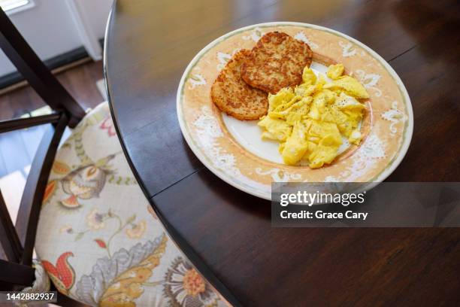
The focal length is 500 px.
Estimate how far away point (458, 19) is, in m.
0.699
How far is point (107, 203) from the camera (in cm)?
70.2
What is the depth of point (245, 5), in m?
0.714
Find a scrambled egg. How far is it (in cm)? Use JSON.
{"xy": [315, 117], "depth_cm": 57.8}
